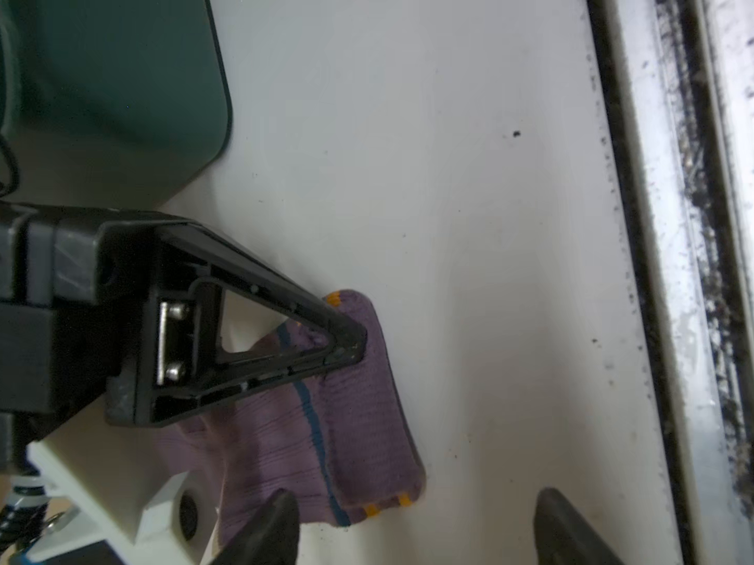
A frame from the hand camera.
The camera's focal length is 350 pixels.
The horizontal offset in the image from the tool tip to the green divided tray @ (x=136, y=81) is 120mm to the left.
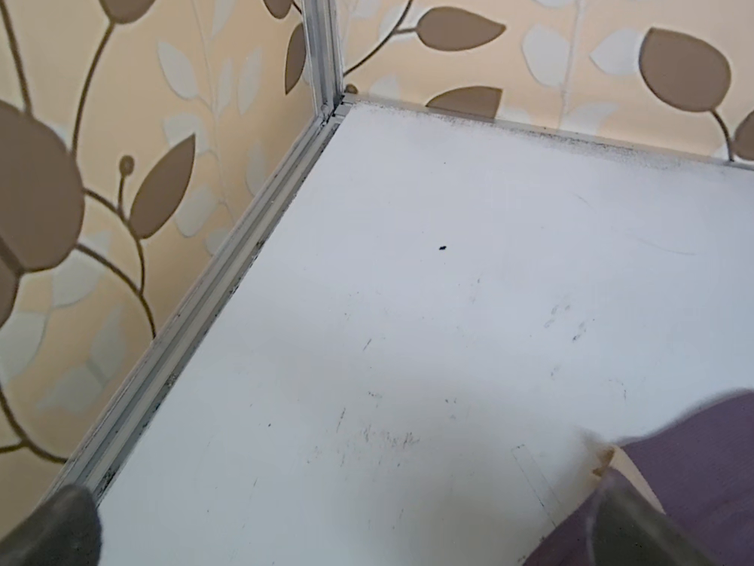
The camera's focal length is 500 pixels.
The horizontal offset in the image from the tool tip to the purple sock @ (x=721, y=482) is 267mm to the right.
